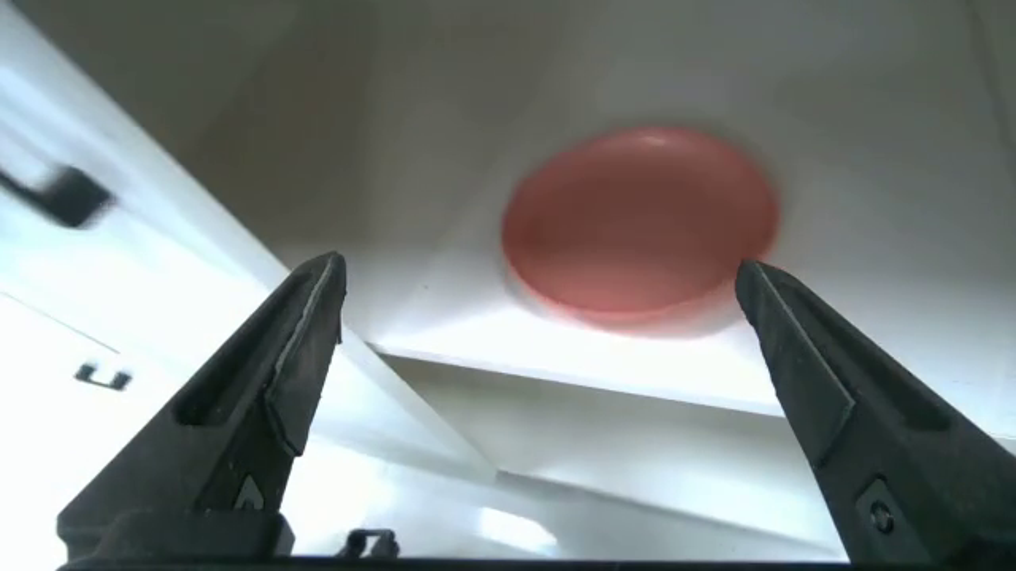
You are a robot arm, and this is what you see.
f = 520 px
The shallow red plate at <640, 216>: how wide?
a. 18.3 centimeters
b. 8.8 centimeters
Answer: a.
